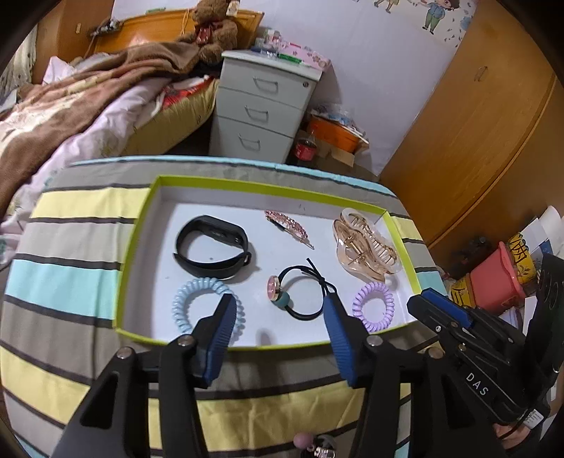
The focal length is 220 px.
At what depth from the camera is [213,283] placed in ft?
0.531

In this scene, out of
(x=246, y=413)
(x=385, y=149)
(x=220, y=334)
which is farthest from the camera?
(x=385, y=149)

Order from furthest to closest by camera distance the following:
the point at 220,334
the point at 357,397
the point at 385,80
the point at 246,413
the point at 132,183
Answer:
the point at 385,80
the point at 132,183
the point at 357,397
the point at 246,413
the point at 220,334

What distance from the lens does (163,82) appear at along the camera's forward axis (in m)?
0.547

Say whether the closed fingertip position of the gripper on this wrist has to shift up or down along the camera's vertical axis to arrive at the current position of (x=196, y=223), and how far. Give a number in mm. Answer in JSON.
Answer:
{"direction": "up", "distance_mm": 52}

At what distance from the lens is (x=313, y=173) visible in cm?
31.2

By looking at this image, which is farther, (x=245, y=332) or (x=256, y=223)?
(x=256, y=223)

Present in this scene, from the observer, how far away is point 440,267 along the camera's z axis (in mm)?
709

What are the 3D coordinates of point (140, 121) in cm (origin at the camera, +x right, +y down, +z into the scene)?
(-41.8, -36.6, 47.9)

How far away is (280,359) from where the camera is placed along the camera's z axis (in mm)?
154

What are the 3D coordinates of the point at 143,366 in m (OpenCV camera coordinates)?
(-0.053, 0.049, 0.063)

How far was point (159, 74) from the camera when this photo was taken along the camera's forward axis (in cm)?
51.4

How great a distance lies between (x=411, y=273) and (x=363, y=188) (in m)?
0.180

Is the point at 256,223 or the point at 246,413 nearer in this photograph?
the point at 246,413

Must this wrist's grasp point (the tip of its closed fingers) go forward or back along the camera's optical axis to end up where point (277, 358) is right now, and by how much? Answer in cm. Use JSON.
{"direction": "forward", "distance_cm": 2.3}

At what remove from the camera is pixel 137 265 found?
14.7 cm

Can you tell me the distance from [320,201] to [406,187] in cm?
94.9

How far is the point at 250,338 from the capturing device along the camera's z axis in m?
0.156

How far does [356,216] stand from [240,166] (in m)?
0.161

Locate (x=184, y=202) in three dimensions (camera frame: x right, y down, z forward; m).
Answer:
(-0.100, -0.042, 0.211)

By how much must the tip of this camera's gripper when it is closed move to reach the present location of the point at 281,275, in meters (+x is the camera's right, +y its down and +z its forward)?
(0.002, -0.006, 0.059)

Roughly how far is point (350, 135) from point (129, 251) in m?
1.157

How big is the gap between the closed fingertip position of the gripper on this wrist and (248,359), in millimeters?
61

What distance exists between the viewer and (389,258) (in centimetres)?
20.3

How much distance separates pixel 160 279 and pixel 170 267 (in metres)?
0.014

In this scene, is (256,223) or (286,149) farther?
(286,149)

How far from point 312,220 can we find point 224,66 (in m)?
0.820
